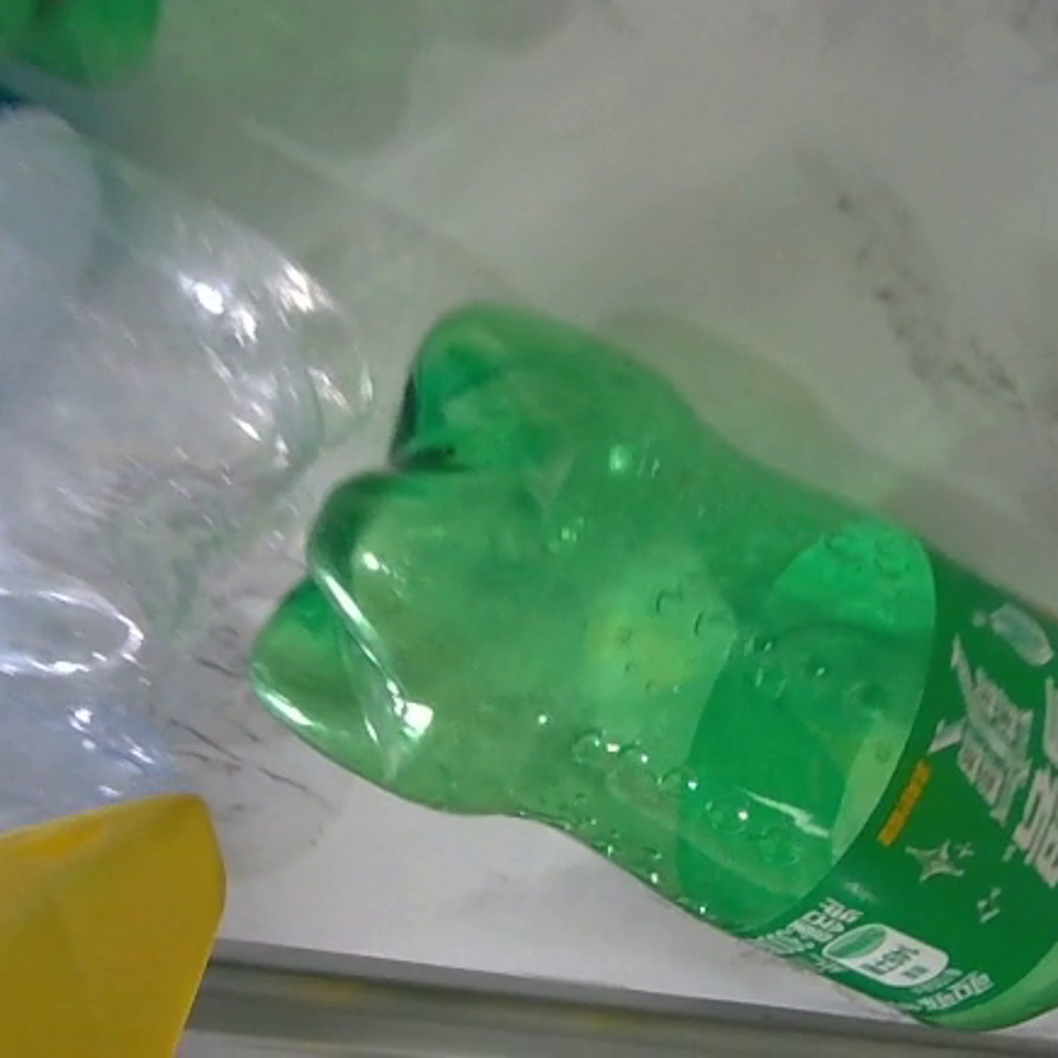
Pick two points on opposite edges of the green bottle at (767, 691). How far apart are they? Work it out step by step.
Actual size ≈ 5.5 cm
Endpoints: (664, 895), (859, 512)
Size in the image = sqrt((859 - 664)^2 + (895 - 512)^2) = 430 px
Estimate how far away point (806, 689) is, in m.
0.11
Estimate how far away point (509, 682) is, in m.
0.11
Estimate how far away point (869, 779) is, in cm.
10.9
